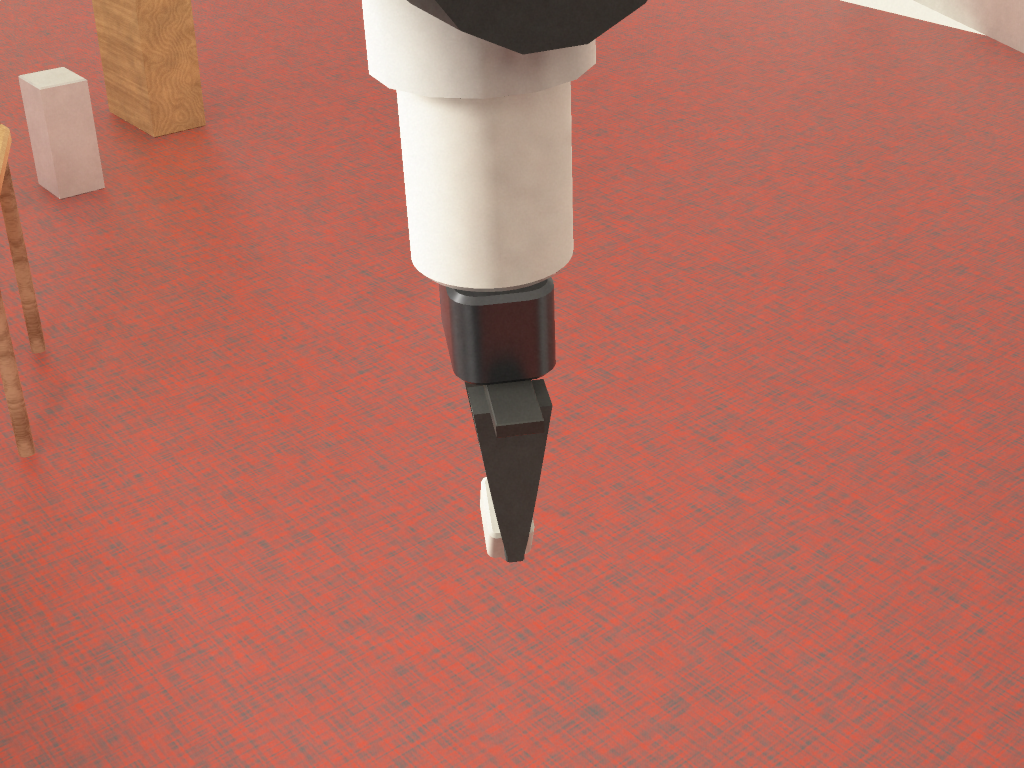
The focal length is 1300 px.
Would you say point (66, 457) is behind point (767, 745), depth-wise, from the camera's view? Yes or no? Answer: Yes
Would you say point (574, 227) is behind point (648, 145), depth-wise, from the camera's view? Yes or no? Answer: No
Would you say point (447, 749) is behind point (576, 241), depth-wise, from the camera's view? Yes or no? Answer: No
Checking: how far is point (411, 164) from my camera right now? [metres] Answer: 0.46
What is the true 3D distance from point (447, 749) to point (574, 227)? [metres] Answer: 1.68
